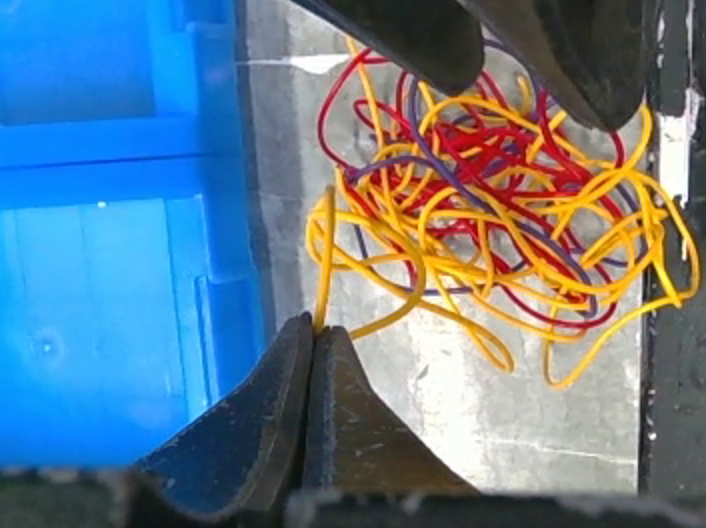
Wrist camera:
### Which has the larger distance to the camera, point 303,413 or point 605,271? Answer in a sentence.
Comparing how far point 303,413 and point 605,271 are from the camera, the farther is point 605,271.

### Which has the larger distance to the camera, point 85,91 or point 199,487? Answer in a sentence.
Comparing how far point 85,91 and point 199,487 are from the camera, the farther is point 85,91.

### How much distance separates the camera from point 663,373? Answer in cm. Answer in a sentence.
The scene depth at point 663,373 is 26.6 cm.

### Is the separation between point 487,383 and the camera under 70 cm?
yes

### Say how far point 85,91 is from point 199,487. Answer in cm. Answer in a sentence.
Point 199,487 lies at a distance from point 85,91 of about 27.9 cm.

